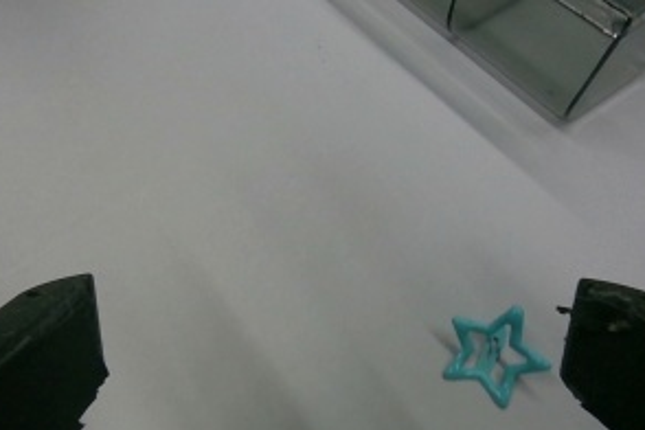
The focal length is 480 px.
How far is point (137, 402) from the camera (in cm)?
14.6
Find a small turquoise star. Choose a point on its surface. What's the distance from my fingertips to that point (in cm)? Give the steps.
Where the fingertips would meet: at (328, 290), depth ~ 11.2 cm
Small turquoise star: at (457, 371), depth ~ 14.4 cm
Forward = object depth - fingertip depth = 14.4 - 11.2 = 3.2 cm
Right of the fingertips ~ 4.1 cm
Down from the fingertips ~ 2.7 cm
Distance = sqrt(forward**2 + right**2 + down**2) = sqrt(3.2**2 + 4.1**2 + 2.7**2) = 5.9 cm
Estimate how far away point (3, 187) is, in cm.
18.4
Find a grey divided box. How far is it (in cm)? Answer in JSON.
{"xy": [586, 60], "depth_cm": 15.9}
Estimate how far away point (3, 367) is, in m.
0.060
